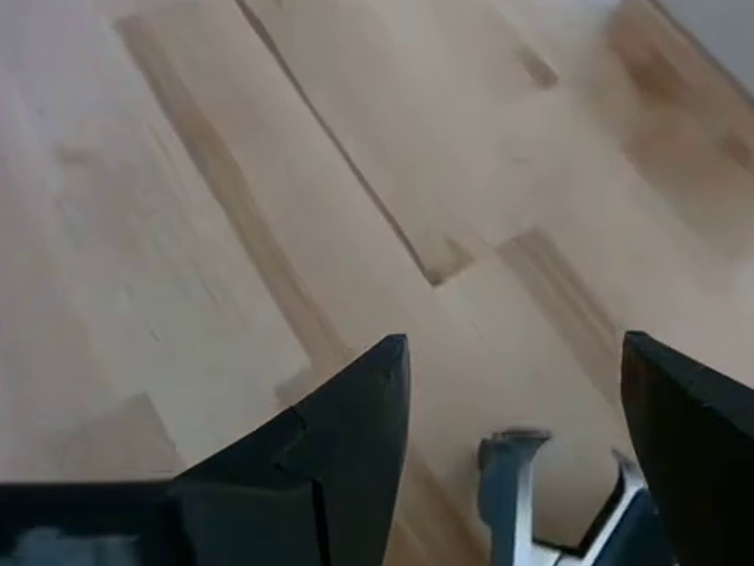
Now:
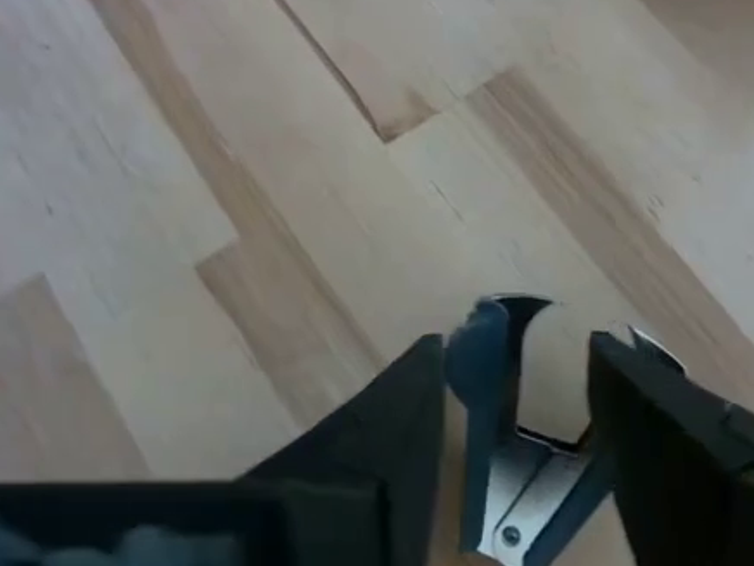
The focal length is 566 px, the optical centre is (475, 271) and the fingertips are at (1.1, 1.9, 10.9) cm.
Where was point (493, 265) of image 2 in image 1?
[517, 388]
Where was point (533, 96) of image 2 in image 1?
[552, 249]
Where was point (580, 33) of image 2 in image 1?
[590, 198]
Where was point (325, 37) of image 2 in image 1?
[384, 193]
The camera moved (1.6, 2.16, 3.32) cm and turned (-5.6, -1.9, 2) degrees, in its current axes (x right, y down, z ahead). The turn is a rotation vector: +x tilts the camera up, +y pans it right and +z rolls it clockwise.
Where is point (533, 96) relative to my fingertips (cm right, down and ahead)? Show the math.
Match in image 1: (552, 249)
Lens distortion: small
Without the rotation = (552, 249) rotated by (5.6, 1.9, -2) degrees = (570, 190)
Shift in y = 190 - 96 = 94 px
Pixels from centre = 190 - 271 = -81 px
Depth = (focal length * move down - pixels from centre * move ahead) / shift = (566 * 2.16 - (-81) * 3.32) / 94 = (1222.56 - (-268.92)) / 94 = 1491.48 / 94 = 15.9 cm
Right of the camera = (x - centre x) * depth / focal length = (533 - 475) * 15.9 / 566 = 1.6 cm
Down from the camera = (y - centre y) * depth / focal length = (96 - 271) * 15.9 / 566 = -4.9 cm
From the fingertips = (right, down, depth) - fingertips = (1.6, -4.9, 15.9) - (1.1, 1.9, 10.9) = (0.5, -6.8, 5.0) cm
Between the fingers? no
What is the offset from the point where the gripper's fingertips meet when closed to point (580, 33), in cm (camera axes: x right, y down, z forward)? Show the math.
Match in image 1: (590, 198)
Lens distortion: small
Without the rotation = (590, 198) rotated by (5.6, 1.9, -2) degrees = (608, 136)
Shift in y = 136 - 33 = 103 px
Pixels from centre = 136 - 271 = -135 px
Depth = (focal length * move down - pixels from centre * move ahead) / shift = (566 * 2.16 - (-135) * 3.32) / 103 = (1222.56 - (-448.2)) / 103 = 1670.76 / 103 = 16.2 cm
Right of the camera = (x - centre x) * depth / focal length = (580 - 475) * 16.2 / 566 = 3.0 cm
Down from the camera = (y - centre y) * depth / focal length = (33 - 271) * 16.2 / 566 = -6.8 cm
From the fingertips = (right, down, depth) - fingertips = (3.0, -6.8, 16.2) - (1.1, 1.9, 10.9) = (1.9, -8.7, 5.3) cm
Between the fingers? no
